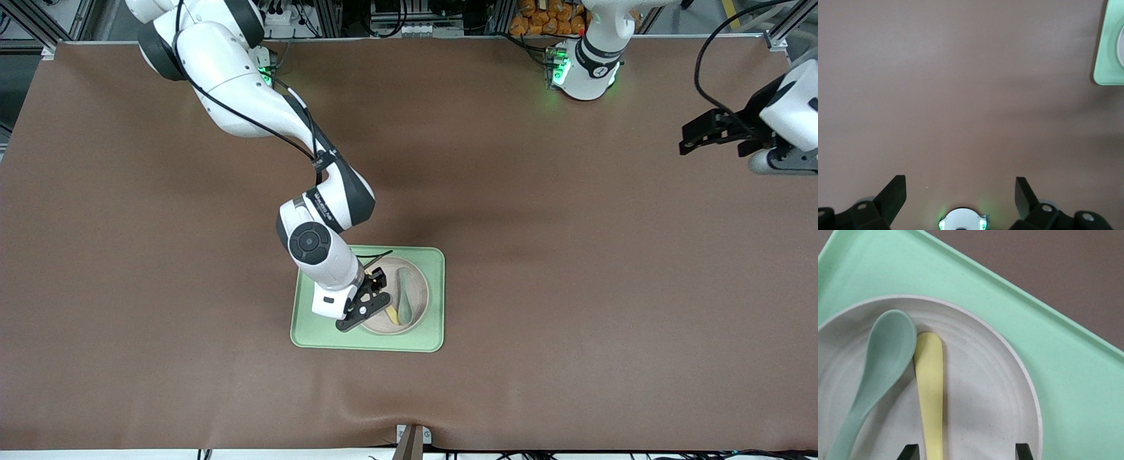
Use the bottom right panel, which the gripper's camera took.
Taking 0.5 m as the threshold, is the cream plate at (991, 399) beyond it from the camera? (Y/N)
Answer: N
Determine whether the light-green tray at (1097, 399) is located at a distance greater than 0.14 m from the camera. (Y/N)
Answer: Y
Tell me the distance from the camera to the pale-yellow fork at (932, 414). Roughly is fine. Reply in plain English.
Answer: Looks like 0.20 m.
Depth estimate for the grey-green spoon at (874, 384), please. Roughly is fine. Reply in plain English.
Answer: About 0.20 m from the camera.
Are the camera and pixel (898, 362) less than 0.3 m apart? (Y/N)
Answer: Y
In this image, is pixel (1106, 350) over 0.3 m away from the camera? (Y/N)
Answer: N
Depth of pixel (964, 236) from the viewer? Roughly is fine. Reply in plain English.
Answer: The depth is 0.23 m.
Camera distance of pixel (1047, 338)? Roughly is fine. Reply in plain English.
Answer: 0.21 m or so.
